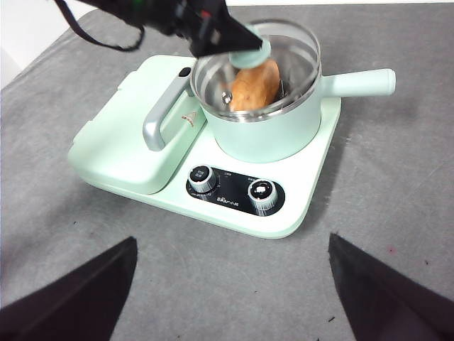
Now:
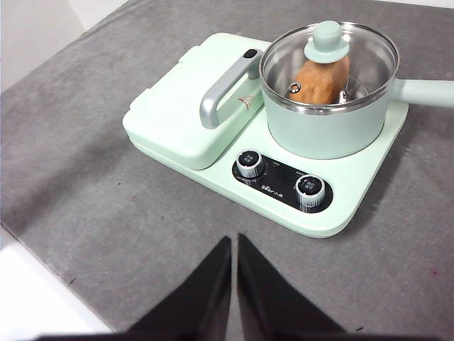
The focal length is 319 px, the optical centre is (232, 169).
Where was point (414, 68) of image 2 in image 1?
[343, 63]
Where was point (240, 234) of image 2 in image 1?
[205, 250]
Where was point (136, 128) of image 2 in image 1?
[83, 162]
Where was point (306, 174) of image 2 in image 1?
[257, 179]
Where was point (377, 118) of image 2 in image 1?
[314, 115]
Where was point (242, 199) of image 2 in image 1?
[200, 214]
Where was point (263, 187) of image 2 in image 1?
[218, 199]
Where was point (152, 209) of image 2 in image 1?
[113, 242]
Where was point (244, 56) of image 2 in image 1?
[179, 75]
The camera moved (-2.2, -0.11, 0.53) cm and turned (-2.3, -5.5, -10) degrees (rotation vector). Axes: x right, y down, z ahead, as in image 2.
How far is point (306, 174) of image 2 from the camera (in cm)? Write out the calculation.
Same point in image 1: (257, 179)
Lens distortion: small
Corrected for the turn = (257, 179) rotated by (2.3, 5.5, 10) degrees = (287, 173)
Shift in x = 287 − 306 = -19 px
Pixels from centre = 287 − 232 = 55 px
Depth = (focal length × move right − pixels from centre × move ahead) ÷ shift = (319 × (-2.2) − 55 × 0.53) ÷ (-19) = (-701.8 − 29.15) ÷ (-19) = -730.95 ÷ (-19) = 38.5 cm
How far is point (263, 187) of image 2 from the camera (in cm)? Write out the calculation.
Same point in image 1: (218, 199)
Lens distortion: small
Corrected for the turn = (218, 199) rotated by (2.3, 5.5, 10) degrees = (245, 186)
Shift in x = 245 − 263 = -18 px
Pixels from centre = 245 − 232 = 13 px
Depth = (focal length × move right − pixels from centre × move ahead) ÷ shift = (319 × (-2.2) − 13 × 0.53) ÷ (-18) = (-701.8 − 6.89) ÷ (-18) = -708.69 ÷ (-18) = 39.4 cm
